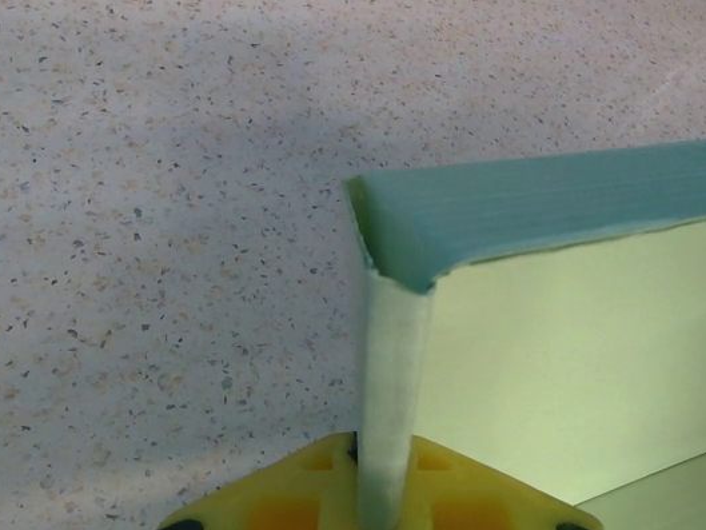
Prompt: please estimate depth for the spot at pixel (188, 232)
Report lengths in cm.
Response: 23.0

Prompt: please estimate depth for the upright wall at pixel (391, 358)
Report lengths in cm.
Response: 5.7

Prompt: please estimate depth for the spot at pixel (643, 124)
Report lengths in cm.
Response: 35.6

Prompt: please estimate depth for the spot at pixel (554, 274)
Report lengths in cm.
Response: 11.7

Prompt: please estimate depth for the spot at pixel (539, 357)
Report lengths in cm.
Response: 12.8

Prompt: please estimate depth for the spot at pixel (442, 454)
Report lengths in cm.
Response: 8.0

